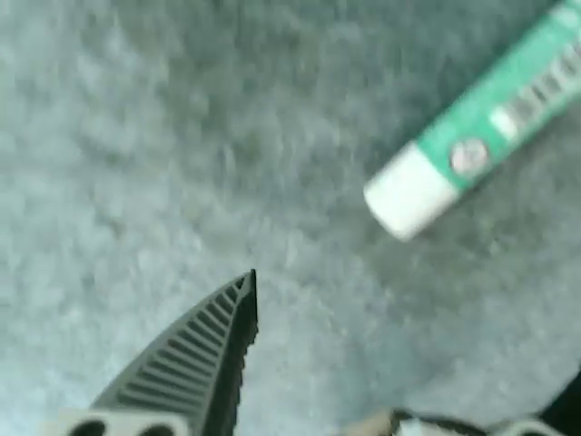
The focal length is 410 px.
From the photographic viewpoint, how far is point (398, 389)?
0.699 ft

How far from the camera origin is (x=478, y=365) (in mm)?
206

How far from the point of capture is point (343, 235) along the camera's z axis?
15.1cm

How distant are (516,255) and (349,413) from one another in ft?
0.398

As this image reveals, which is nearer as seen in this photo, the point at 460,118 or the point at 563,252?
the point at 460,118

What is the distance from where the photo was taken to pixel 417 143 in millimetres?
126

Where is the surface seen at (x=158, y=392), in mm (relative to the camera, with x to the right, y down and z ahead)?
(-26, 34, 81)

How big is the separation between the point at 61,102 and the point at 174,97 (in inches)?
1.23

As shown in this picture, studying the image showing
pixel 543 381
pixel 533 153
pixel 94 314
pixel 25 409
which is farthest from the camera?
pixel 543 381

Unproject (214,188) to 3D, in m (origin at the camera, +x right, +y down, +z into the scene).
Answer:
(-0.025, -0.010, 0.135)

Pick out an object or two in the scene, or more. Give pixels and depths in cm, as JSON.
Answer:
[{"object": "glue stick", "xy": [481, 136], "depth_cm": 11.6}]

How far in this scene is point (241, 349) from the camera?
106 mm

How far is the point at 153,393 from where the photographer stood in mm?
81

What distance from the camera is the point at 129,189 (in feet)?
0.435

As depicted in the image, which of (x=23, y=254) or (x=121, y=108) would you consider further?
(x=23, y=254)

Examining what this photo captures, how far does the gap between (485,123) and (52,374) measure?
195 mm

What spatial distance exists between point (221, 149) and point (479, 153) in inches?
2.99

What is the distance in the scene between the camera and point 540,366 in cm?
21.1
